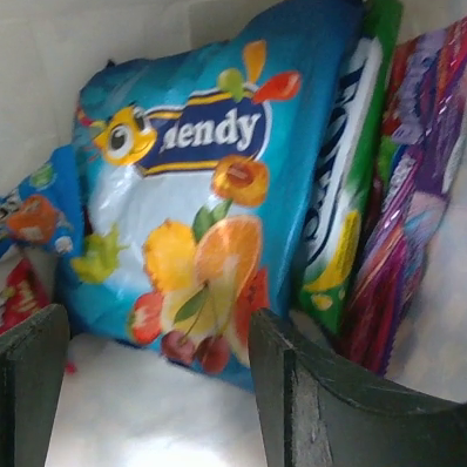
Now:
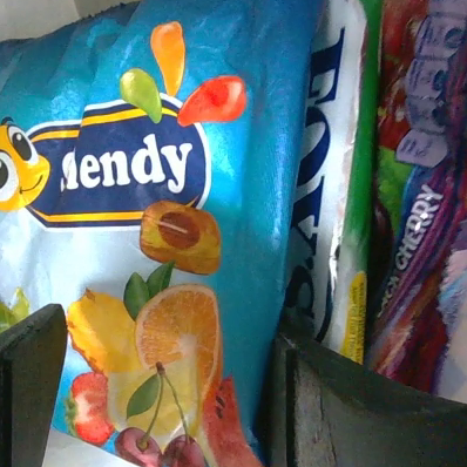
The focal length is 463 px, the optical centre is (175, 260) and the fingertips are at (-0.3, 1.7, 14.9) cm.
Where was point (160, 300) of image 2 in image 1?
[217, 228]
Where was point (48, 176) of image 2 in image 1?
[153, 143]
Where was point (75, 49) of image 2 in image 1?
[190, 61]
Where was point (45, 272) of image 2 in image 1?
[136, 209]
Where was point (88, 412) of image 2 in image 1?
[144, 320]
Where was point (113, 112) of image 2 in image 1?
[209, 96]
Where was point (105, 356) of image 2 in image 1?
[166, 276]
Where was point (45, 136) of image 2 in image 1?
[156, 116]
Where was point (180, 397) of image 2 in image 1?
[217, 305]
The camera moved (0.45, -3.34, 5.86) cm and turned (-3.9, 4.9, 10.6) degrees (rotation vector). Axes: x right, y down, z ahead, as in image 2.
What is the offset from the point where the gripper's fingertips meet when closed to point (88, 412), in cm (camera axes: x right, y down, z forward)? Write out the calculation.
Match in image 1: (144, 320)
Lens distortion: small
Without the rotation = (144, 320) rotated by (3.9, -4.9, -10.6) degrees = (113, 297)
Parallax in y = 297 - 412 = -115 px
Pixels from centre = 297 - 260 = 37 px
Depth = (focal length * move down - pixels from centre * move ahead) / parallax = (463 * (-3.34) - 37 * 5.86) / (-115) = (-1546.42 - 216.82) / (-115) = -1763.24 / (-115) = 15.3 cm
Right of the camera = (x - centre x) * depth / focal length = (88 - 175) * 15.3 / 463 = -2.9 cm
Down from the camera = (y - centre y) * depth / focal length = (412 - 260) * 15.3 / 463 = 5.0 cm
Offset = (right, down, depth) - fingertips = (-2.9, 5.0, 15.3) - (-0.3, 1.7, 14.9) = (-2.6, 3.3, 0.4) cm
Would closing now pinch that exact spot? no
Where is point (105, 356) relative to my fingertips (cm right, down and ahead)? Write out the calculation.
Match in image 1: (166, 276)
Lens distortion: small
Without the rotation = (166, 276) rotated by (3.9, -4.9, -10.6) degrees = (127, 250)
Parallax in y = 250 - 356 = -106 px
Pixels from centre = 250 - 260 = -10 px
Depth = (focal length * move down - pixels from centre * move ahead) / parallax = (463 * (-3.34) - (-10) * 5.86) / (-106) = (-1546.42 - (-58.6)) / (-106) = -1487.82 / (-106) = 14.0 cm
Right of the camera = (x - centre x) * depth / focal length = (105 - 175) * 14.0 / 463 = -2.1 cm
Down from the camera = (y - centre y) * depth / focal length = (356 - 260) * 14.0 / 463 = 2.9 cm
Offset = (right, down, depth) - fingertips = (-2.1, 2.9, 14.0) - (-0.3, 1.7, 14.9) = (-1.8, 1.2, -0.9) cm
Would closing now pinch that exact spot? yes
